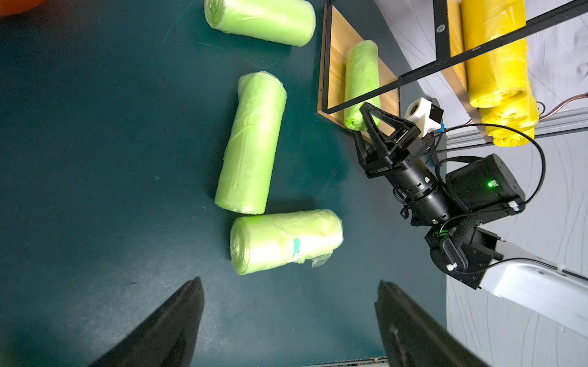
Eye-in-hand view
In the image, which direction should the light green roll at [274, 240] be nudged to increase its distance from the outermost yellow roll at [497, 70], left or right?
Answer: left
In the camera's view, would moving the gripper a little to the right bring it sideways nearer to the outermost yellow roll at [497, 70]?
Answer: yes
